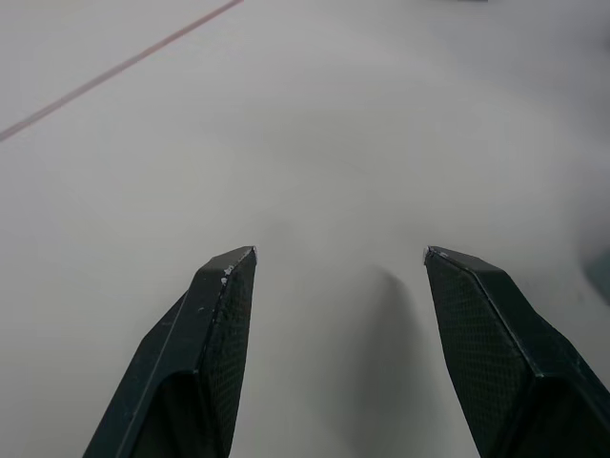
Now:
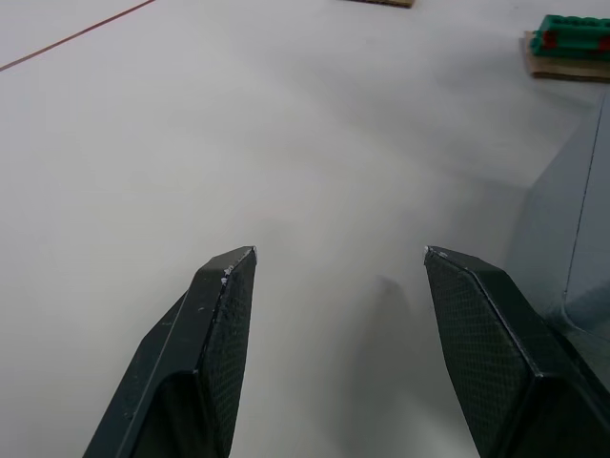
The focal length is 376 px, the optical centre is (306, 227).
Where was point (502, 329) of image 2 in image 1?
on the gripper
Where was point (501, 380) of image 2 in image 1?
on the gripper
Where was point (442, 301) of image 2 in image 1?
on the gripper
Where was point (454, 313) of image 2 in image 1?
on the gripper
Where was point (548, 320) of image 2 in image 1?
on the gripper
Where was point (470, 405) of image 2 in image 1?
on the gripper
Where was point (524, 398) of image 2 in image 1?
on the gripper
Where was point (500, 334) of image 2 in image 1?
on the gripper
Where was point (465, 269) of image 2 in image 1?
on the gripper
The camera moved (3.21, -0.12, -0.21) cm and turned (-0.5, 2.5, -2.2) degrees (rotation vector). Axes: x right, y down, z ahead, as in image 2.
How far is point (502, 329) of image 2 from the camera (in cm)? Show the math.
In image 1: it moves with the camera, so can't triangulate
Depth ≈ 6.1 cm
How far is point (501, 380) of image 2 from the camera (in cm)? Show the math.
In image 1: it moves with the camera, so can't triangulate
Depth ≈ 6.0 cm
